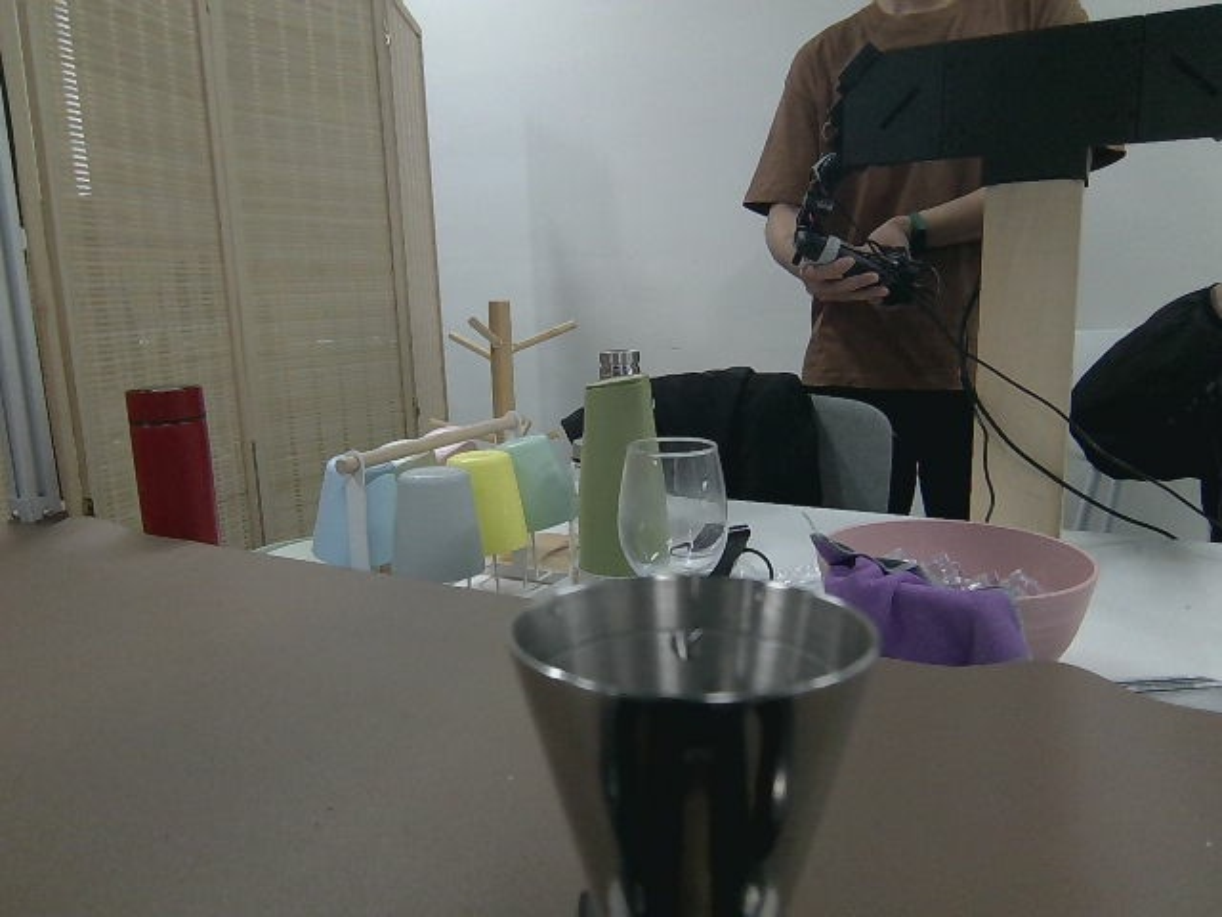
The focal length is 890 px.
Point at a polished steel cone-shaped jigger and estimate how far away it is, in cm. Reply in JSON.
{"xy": [694, 702], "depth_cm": 17.3}
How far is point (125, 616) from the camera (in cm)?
57.3
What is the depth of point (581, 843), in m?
0.204
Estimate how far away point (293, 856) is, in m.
0.324
